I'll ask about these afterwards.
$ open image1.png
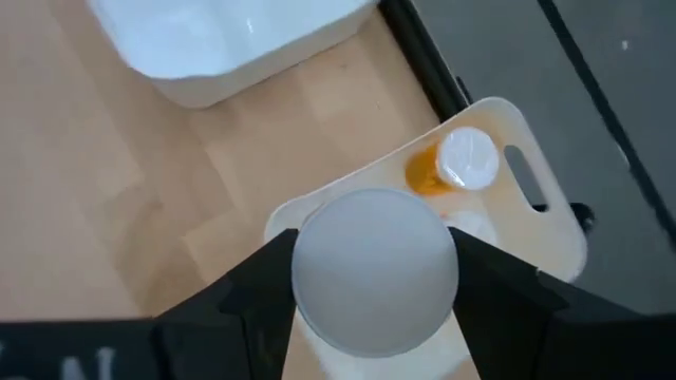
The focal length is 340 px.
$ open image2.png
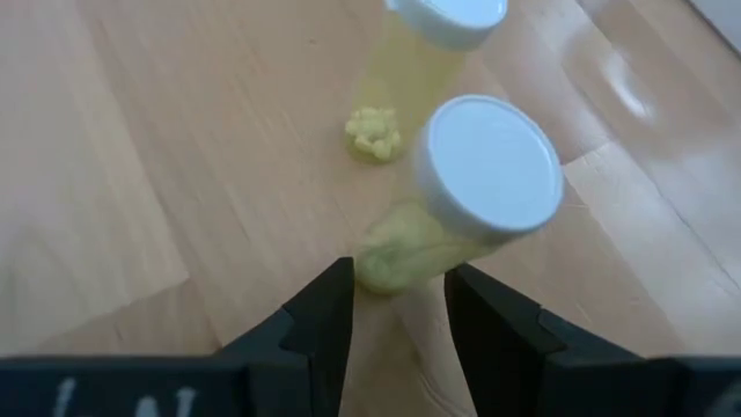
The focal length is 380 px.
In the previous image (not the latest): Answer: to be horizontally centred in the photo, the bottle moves left.
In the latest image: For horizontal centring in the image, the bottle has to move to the left.
